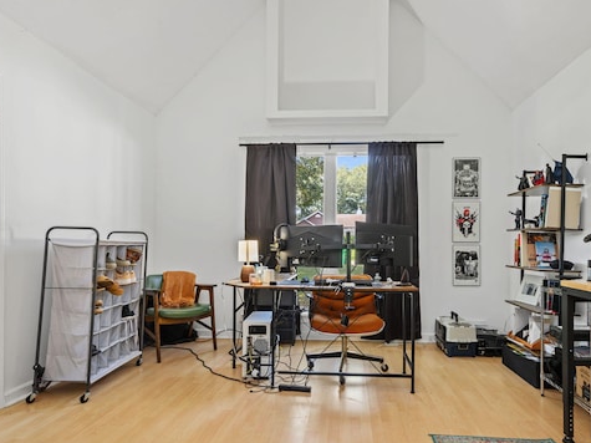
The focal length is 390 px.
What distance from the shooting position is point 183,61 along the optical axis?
445 cm

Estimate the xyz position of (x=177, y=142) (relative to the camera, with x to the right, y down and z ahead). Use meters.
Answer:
(-1.41, -0.95, 4.84)

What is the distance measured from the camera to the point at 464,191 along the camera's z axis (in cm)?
437

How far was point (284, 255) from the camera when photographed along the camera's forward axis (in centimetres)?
319

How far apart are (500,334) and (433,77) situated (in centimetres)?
299

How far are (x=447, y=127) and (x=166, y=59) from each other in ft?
10.4

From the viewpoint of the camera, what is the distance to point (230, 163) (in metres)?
4.75

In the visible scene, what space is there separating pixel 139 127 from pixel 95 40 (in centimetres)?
123

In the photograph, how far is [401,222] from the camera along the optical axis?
4371 mm

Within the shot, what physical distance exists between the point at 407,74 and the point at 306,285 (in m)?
2.88

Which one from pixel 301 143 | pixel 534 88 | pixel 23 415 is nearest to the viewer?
pixel 23 415

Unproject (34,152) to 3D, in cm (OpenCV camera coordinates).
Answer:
(-196, -52, 310)

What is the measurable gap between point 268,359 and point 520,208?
3.08m

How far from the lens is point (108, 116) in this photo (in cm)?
399

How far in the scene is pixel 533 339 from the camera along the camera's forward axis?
3158 millimetres

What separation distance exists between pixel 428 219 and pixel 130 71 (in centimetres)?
351

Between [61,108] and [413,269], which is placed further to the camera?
[413,269]

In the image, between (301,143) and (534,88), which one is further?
(301,143)

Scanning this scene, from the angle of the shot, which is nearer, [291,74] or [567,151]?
[567,151]

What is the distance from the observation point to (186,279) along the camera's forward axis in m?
4.30

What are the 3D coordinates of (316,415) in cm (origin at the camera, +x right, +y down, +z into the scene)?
(15, 130, 260)

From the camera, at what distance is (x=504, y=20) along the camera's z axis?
331 cm

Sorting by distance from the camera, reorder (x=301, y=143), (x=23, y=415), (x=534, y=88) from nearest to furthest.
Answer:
(x=23, y=415)
(x=534, y=88)
(x=301, y=143)
